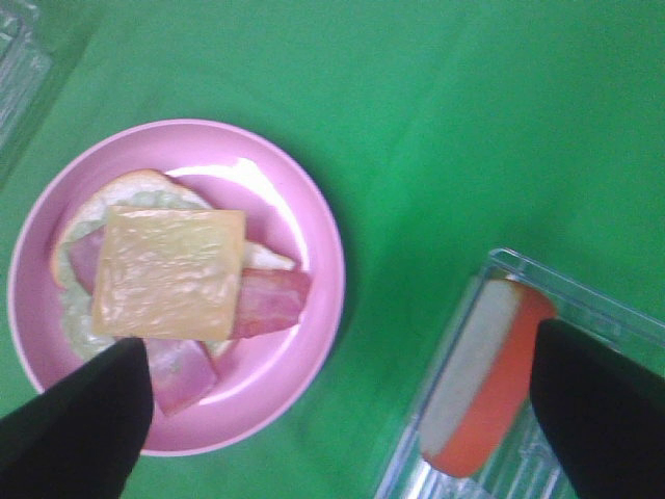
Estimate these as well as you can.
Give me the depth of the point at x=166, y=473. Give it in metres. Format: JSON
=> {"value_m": 0.347}
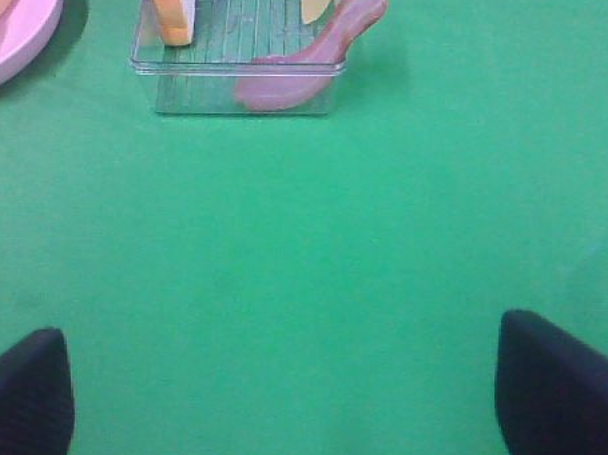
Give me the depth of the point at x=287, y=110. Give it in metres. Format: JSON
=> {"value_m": 0.423}
